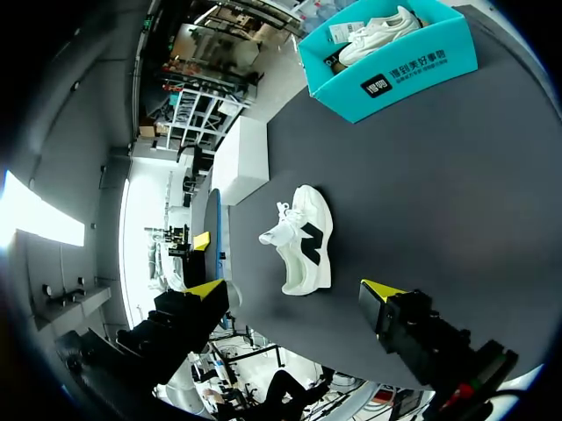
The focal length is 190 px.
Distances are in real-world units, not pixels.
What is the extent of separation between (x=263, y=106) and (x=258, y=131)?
7.814ft

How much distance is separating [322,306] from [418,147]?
46.7cm

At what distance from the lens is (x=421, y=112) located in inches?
11.13

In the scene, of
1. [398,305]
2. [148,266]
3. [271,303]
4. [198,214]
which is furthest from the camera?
[198,214]

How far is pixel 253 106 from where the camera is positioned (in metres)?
2.955

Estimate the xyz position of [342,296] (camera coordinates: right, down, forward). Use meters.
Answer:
(0.122, 0.206, 0.427)

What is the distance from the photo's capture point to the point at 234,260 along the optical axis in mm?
993

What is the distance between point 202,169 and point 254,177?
359.3cm

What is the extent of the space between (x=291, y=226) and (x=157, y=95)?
3564 mm

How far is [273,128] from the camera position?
29.07 inches

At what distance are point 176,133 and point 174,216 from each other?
2334mm

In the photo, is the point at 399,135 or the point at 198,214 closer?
the point at 399,135

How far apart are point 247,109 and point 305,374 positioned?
14.400ft

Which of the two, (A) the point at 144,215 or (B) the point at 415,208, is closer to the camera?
(B) the point at 415,208

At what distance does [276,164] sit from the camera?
0.699m

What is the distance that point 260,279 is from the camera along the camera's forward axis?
74.8cm

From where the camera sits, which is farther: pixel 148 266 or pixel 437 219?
pixel 148 266

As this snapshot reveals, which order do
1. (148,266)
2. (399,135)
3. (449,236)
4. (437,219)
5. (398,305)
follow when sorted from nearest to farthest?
(398,305) → (449,236) → (437,219) → (399,135) → (148,266)

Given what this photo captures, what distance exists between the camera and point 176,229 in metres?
3.432

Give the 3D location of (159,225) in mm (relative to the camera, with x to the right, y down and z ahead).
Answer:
(-3285, 244, 3627)

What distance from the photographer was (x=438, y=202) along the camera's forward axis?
26.8 centimetres

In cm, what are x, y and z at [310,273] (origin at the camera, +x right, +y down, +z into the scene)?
(3.9, 13.6, 42.2)

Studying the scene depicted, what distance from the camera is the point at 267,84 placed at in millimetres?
2648
